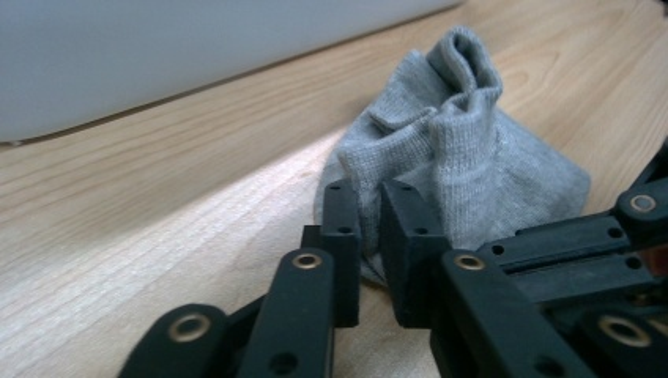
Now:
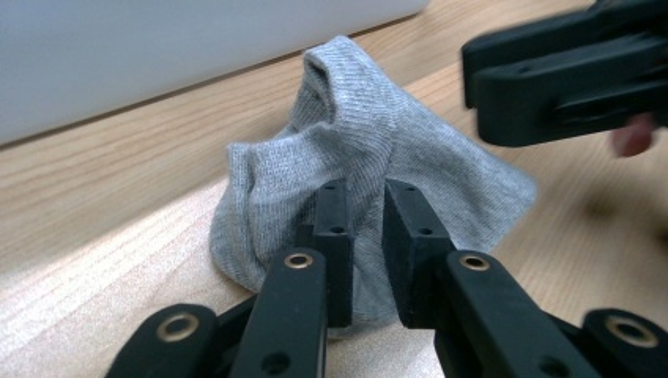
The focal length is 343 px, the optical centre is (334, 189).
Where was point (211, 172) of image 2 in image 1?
[279, 150]
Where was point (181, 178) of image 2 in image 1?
[253, 155]
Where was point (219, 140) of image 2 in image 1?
[284, 121]
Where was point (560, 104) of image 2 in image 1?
moved
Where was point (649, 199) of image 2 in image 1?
out of view
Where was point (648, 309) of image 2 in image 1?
out of view
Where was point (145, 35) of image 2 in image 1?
[225, 18]
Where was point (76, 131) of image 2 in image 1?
[156, 109]
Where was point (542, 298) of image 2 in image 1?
hidden
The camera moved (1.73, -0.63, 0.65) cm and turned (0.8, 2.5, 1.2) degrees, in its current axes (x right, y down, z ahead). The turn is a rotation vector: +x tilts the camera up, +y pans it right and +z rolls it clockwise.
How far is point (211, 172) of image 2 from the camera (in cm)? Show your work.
Same point in image 1: (279, 150)
Lens distortion: small
With the camera's turn undone = (279, 150) rotated by (-0.8, -2.5, -1.2) degrees = (263, 156)
Disparity in x = 263 - 211 = 52 px
Pixels from centre = 263 - 334 = -71 px
Depth = (focal length · move right - pixels from centre · move ahead) / disparity = (343 · 1.73 - (-71) · 0.65) / 52 = (593.39 - (-46.15)) / 52 = 639.54 / 52 = 12.3 cm
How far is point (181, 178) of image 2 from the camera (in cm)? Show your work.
Same point in image 1: (253, 155)
Lens distortion: small
With the camera's turn undone = (253, 155) rotated by (-0.8, -2.5, -1.2) degrees = (236, 161)
Disparity in x = 236 - 181 = 55 px
Pixels from centre = 236 - 334 = -98 px
Depth = (focal length · move right - pixels from centre · move ahead) / disparity = (343 · 1.73 - (-98) · 0.65) / 55 = (593.39 - (-63.7)) / 55 = 657.09 / 55 = 11.9 cm
